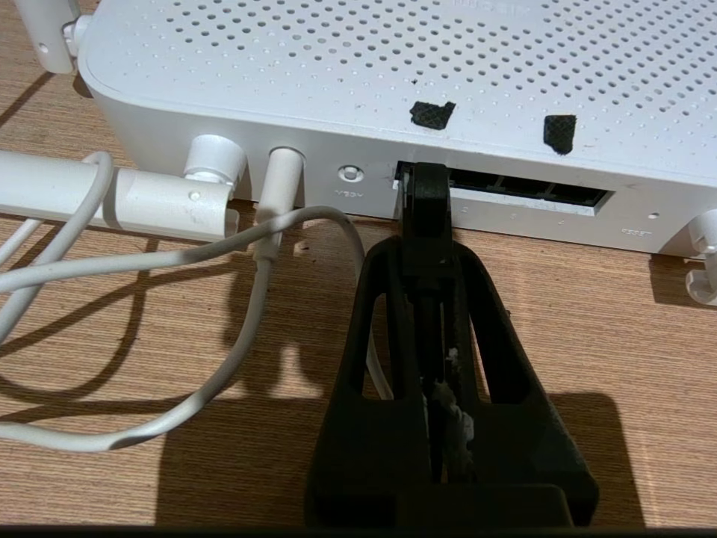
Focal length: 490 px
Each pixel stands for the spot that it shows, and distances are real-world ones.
Euclidean the spot at pixel (300, 344)–the spot at pixel (357, 73)	6.6 centimeters
the spot at pixel (565, 208) to the spot at pixel (665, 233) dist	3.0 centimeters
the spot at pixel (357, 73) depth	11.5 centimeters
real distance the spot at pixel (147, 409) to the spot at pixel (594, 27)	14.9 centimeters
the spot at pixel (556, 385) camera distance	11.8 centimeters
the spot at pixel (565, 208) depth	12.3 centimeters
distance camera to the spot at pixel (594, 27)	12.8 centimeters
depth at the spot at pixel (147, 409)	11.0 centimeters
